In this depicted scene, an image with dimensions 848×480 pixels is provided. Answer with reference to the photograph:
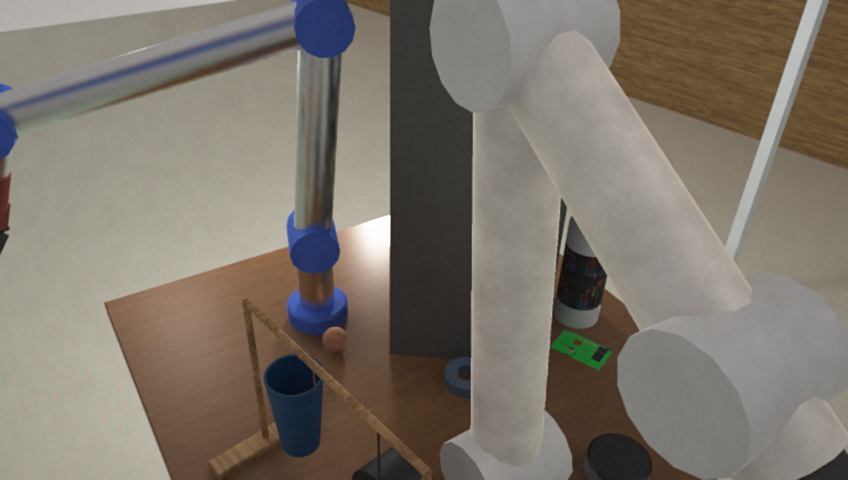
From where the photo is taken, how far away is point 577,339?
1.174 metres

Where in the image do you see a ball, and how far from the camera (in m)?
(335, 339), 1.110 m

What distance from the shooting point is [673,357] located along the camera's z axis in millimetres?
464

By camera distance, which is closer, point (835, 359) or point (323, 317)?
point (835, 359)

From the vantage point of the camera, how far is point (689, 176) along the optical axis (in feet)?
10.916

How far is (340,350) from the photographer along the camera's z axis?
1.124 m

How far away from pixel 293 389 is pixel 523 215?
1.243ft

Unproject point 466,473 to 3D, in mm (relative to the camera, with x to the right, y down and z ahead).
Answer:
(48, 265, 808)

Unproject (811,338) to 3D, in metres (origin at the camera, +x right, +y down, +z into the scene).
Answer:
(0.254, 0.065, 0.467)

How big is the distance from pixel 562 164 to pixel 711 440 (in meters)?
0.216

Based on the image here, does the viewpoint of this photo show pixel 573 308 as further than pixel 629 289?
Yes

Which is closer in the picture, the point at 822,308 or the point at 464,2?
the point at 822,308

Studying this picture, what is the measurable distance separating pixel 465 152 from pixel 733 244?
70.42 inches

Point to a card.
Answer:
(581, 349)

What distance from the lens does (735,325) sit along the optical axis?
462mm

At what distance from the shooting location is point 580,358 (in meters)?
1.138

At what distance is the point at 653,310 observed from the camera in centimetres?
49.5

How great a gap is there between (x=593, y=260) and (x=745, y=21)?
9.534ft

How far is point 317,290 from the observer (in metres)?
1.135
